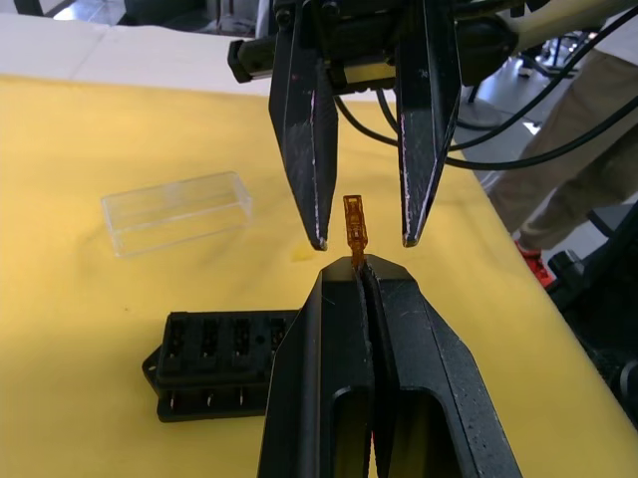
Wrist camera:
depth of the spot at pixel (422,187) 9.4 cm.
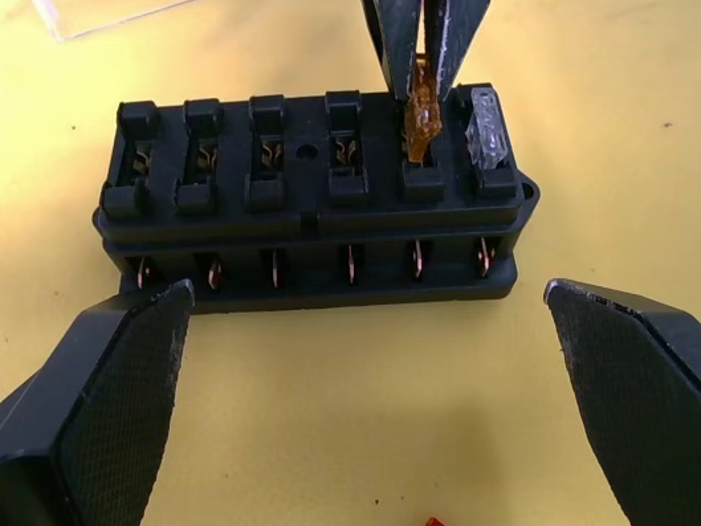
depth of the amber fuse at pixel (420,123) 11.2 cm.
